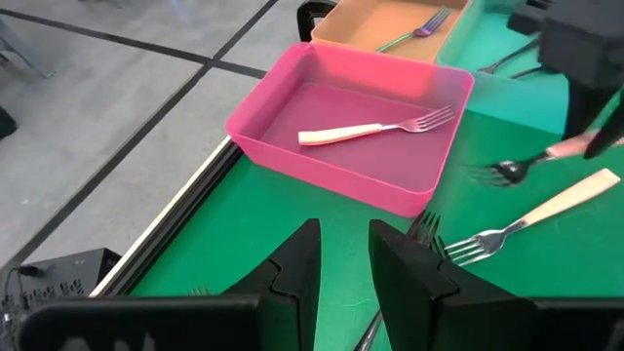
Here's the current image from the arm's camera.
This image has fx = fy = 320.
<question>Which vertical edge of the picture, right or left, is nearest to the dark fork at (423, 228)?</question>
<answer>right</answer>
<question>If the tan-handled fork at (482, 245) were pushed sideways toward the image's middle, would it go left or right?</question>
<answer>left</answer>
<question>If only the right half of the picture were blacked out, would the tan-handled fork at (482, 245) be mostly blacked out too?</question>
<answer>yes</answer>
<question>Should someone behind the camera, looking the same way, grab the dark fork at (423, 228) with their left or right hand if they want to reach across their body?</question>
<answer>left</answer>
